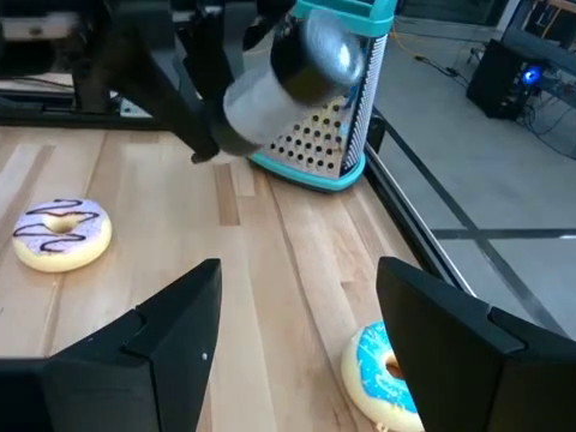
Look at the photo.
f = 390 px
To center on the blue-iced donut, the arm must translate right.
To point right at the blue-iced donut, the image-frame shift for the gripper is down.
